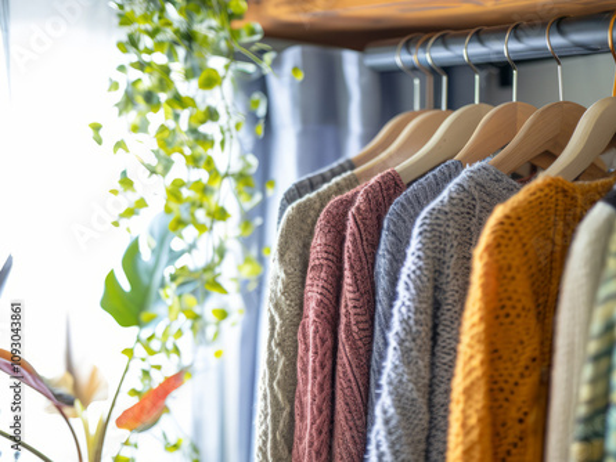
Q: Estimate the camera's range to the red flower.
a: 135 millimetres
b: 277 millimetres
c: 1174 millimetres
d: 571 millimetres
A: c
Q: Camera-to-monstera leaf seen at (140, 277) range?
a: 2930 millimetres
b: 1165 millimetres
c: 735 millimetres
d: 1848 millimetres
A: b
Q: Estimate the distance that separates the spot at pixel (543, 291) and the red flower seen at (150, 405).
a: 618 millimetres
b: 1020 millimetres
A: a
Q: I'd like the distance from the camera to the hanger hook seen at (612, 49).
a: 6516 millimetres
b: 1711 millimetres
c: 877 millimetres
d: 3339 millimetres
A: c
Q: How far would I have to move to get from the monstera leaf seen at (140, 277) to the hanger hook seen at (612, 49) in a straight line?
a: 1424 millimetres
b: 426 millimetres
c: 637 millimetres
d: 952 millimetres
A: c
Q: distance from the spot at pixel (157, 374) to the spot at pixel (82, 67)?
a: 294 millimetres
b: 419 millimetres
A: b
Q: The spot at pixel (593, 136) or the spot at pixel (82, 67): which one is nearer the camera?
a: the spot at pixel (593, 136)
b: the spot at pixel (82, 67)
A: a
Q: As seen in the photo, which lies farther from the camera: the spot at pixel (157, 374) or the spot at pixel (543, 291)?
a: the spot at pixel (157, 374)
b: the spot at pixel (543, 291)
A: a
